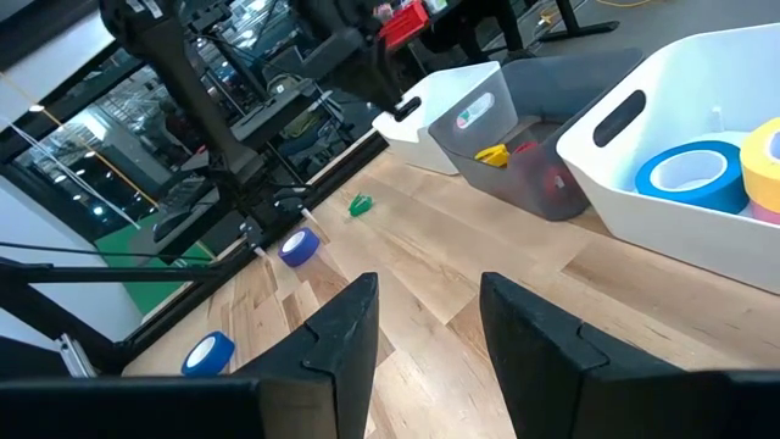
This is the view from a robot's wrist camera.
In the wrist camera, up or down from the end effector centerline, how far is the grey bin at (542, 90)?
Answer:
Looks like 3.7 cm up.
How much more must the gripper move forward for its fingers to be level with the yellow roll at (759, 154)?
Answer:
About 10.7 cm, forward only.
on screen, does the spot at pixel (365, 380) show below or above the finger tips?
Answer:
In the photo, the spot at pixel (365, 380) is below the finger tips.
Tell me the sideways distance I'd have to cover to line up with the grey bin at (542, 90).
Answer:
Approximately 15.6 cm to the right.
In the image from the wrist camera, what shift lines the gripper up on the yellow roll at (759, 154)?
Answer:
17.9 cm to the right and 1.6 cm up should do it.
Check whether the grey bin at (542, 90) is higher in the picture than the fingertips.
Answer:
Yes.
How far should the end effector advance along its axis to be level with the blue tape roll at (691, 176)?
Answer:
The blue tape roll at (691, 176): 16.1 cm.
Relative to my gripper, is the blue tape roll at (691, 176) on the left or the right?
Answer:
Right!
